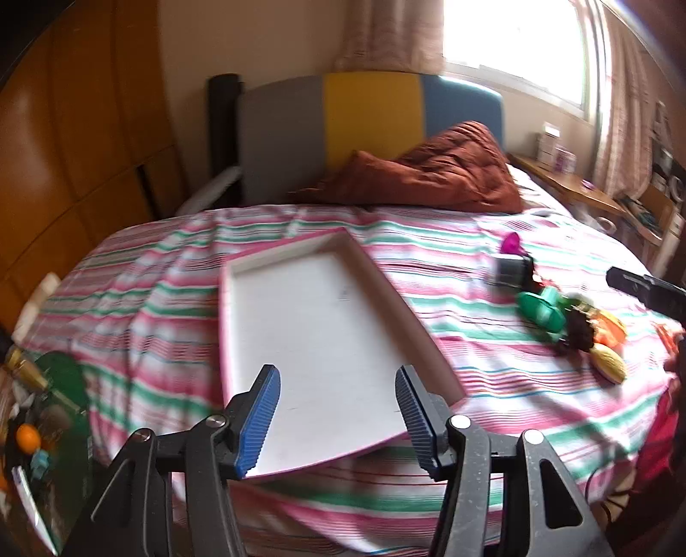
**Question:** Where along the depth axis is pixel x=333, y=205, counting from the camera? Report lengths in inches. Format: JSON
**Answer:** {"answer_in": 20.3}

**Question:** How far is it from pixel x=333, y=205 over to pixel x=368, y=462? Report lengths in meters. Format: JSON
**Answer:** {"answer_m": 0.466}

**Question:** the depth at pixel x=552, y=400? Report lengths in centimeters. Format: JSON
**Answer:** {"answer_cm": 18.9}

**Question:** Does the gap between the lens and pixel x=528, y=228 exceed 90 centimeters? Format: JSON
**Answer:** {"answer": false}

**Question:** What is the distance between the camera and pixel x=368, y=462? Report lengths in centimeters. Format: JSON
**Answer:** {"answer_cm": 18.3}

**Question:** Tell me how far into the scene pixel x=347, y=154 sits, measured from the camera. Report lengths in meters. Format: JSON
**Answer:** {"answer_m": 0.910}

